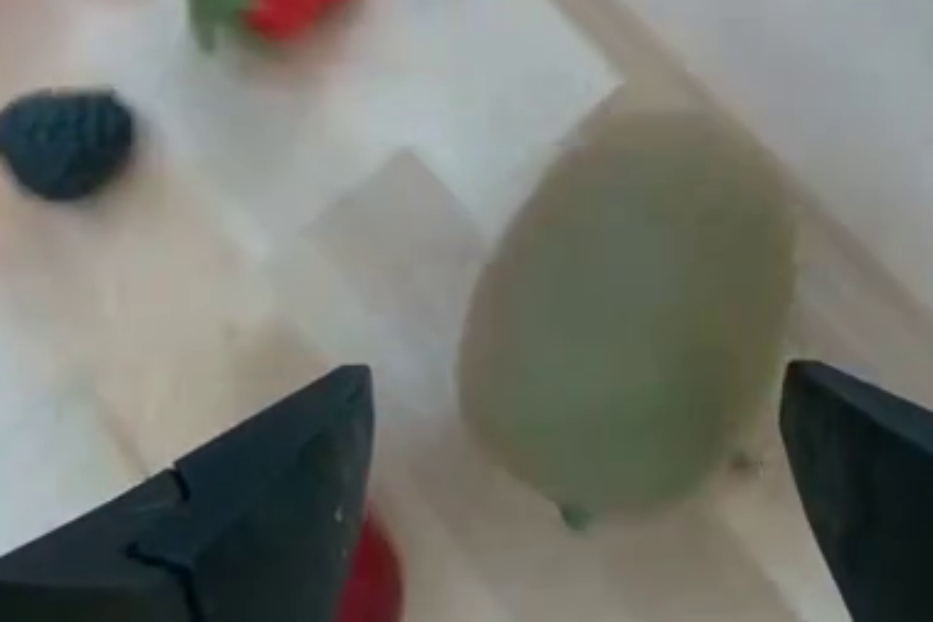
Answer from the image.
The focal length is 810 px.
Prompt: How far does the camera sit from the brown kiwi located at (630, 312) in inches?
Response: 6

